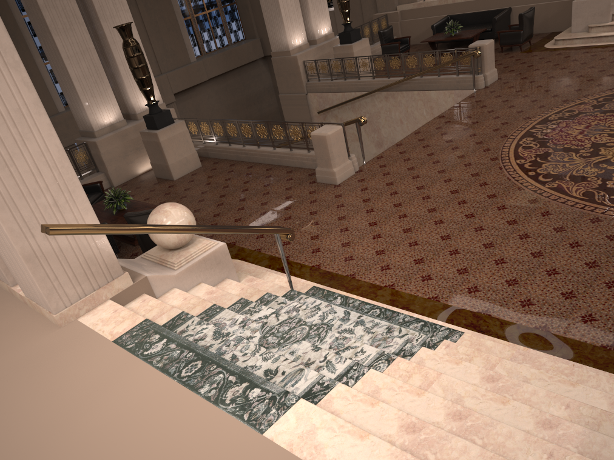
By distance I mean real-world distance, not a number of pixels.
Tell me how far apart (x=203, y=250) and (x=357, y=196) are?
3095 mm

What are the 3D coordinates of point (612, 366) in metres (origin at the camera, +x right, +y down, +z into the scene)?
(2.35, 1.05, 4.03)

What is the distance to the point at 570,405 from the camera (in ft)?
10.7

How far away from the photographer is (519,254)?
18.6 ft

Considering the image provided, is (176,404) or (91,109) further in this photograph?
(91,109)

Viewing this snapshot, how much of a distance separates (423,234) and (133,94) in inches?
302

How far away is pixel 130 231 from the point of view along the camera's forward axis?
416 centimetres

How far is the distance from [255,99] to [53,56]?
12.6 meters

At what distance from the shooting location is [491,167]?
781 centimetres

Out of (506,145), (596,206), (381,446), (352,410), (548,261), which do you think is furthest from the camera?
(506,145)

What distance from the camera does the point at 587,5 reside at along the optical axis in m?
12.7

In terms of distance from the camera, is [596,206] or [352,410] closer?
[352,410]

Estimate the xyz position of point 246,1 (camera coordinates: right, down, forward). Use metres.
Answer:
(-2.33, -8.64, 21.52)

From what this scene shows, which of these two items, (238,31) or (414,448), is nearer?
(414,448)

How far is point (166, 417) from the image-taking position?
322 centimetres

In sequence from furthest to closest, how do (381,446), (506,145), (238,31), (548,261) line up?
1. (238,31)
2. (506,145)
3. (548,261)
4. (381,446)

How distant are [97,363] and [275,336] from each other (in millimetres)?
1350

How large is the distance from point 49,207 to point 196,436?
239 centimetres

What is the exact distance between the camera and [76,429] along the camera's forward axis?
3.30 meters

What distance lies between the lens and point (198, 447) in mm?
2929

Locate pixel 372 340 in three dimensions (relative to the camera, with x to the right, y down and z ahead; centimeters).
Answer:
(53, 89, 424)

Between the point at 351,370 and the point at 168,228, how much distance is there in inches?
75.2

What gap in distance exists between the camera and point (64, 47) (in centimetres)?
1047
